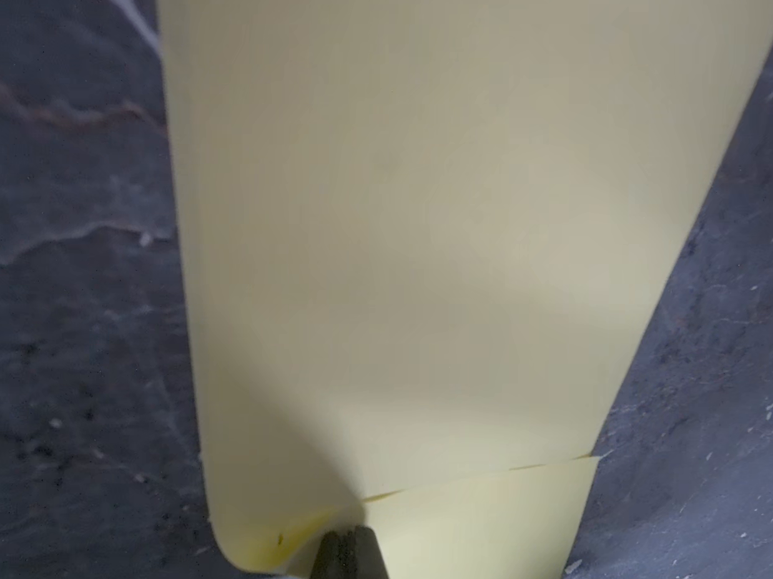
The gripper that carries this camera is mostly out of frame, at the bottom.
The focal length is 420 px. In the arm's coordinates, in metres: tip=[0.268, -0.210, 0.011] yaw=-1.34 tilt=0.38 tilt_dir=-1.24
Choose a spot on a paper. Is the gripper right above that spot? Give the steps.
Paper: at (451, 137)
Going straight down, the gripper lands at: (338, 549)
Error right in the picture ≈ 0.017 m
Error up in the picture ≈ 0.082 m
Picture right, in the arm's axes = (cos(yaw), sin(yaw)) = (cos(-1.34), sin(-1.34)) = (0.229, -0.973)
Picture up, in the arm's axes = (-sin(yaw), cos(yaw)) = (0.973, 0.229)
Move = error right * picture right + error up * picture up = 0.017 * (0.229, -0.973) + 0.082 * (0.973, 0.229) = (0.084, 0.002) m
Goal = tip + move = (0.268, -0.210) + (0.084, 0.002) = (0.352, -0.208) m
Length of the move = sqrt(0.084^2 + 0.002^2) = 0.084 m
Lined up (within 0.02 m)? 0.084 >= 0.02, so no
